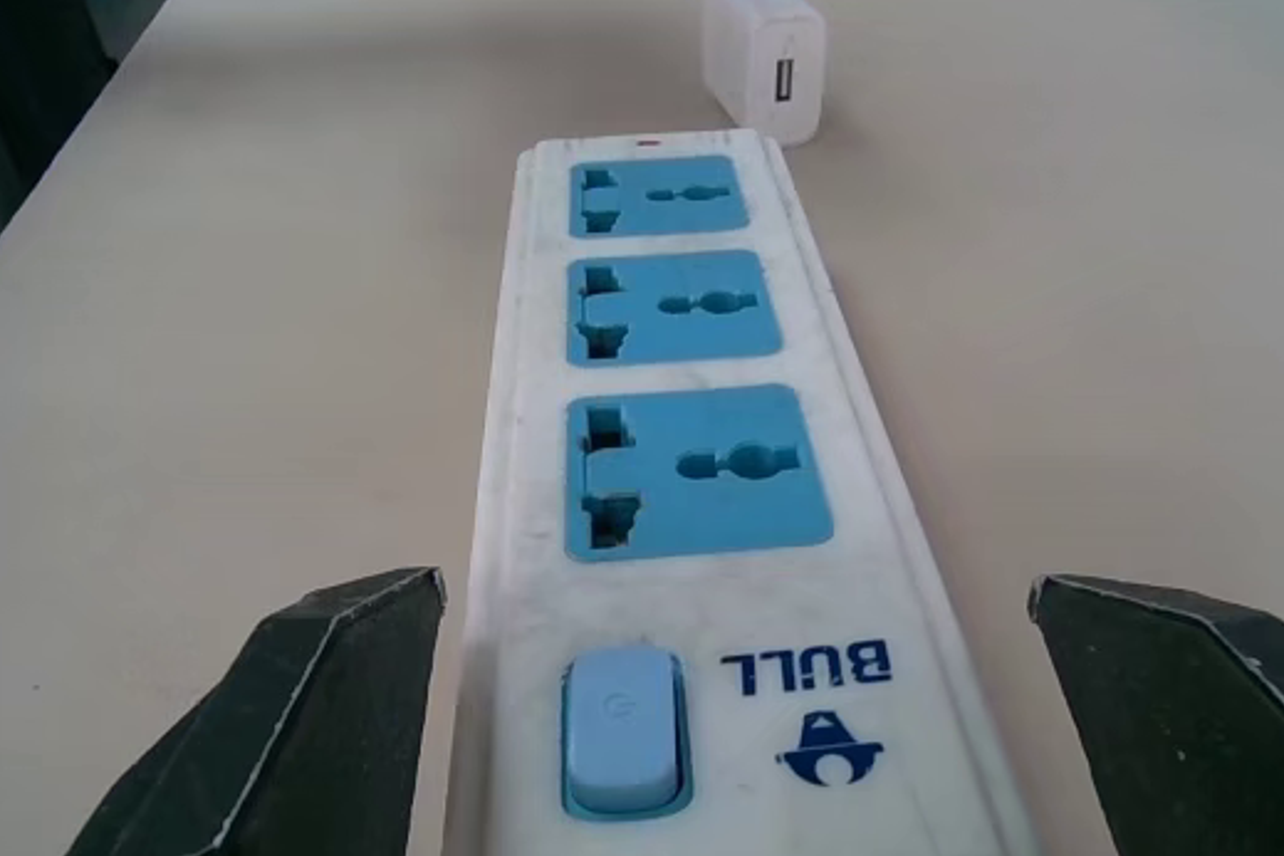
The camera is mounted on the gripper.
> How much does the pale blue switch measure along its longest side? Roughly is fine.
2 centimetres
> Is the white charger nearer to the camera than the pale blue switch, or the other way round?
Options: the pale blue switch | the white charger
the pale blue switch
> What is the depth value of the power strip?
Options: 11 centimetres | 6 centimetres
11 centimetres
